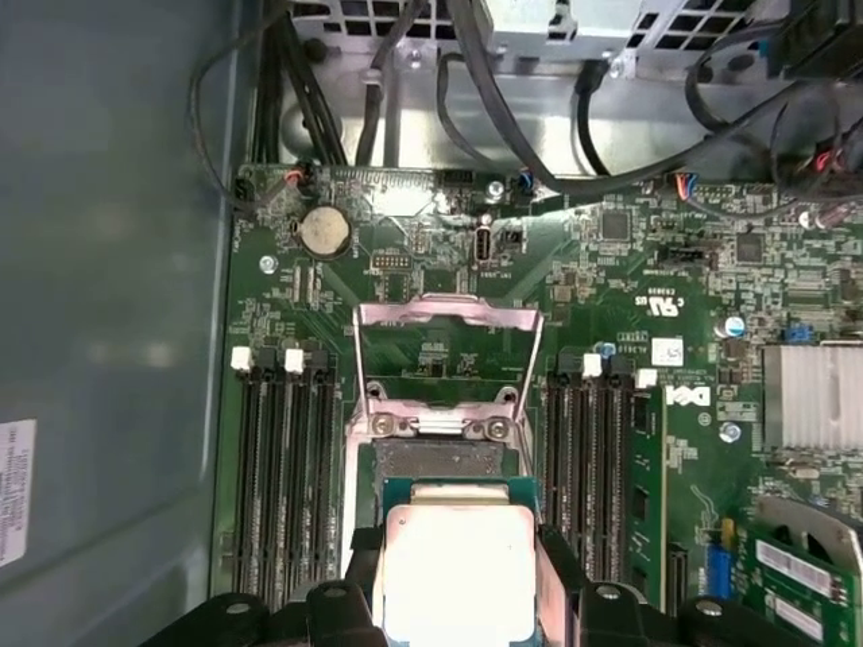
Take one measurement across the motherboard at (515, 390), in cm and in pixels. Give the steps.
Physical span ≈ 23.9 cm
Opposite edges: (222, 385), (815, 396)
Span in the image = √((815 - 222)² + (396 - 385)²) = 593 px
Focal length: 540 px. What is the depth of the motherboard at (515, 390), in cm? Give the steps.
Distance = focal length · physical span / span in the image = 540 · 23.9 / 593 = 21.8 cm
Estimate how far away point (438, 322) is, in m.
0.22
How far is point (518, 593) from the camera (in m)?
0.15
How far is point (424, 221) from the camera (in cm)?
22.7
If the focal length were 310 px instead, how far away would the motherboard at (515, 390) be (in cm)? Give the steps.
Distance = focal length · physical span / span in the image = 310 · 23.9 / 593 = 12.5 cm
